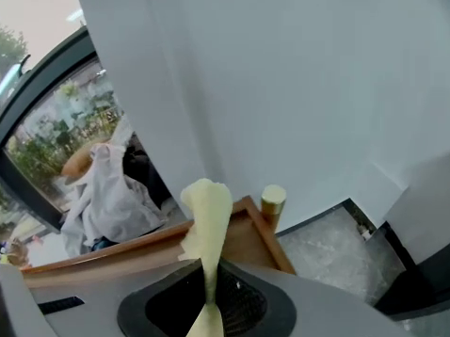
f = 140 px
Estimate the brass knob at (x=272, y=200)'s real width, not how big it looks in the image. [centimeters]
approximately 2 centimeters
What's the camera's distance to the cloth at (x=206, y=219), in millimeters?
approximately 97 millimeters
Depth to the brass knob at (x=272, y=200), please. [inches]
approximately 5 inches
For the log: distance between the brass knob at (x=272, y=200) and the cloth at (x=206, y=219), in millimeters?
approximately 68 millimeters
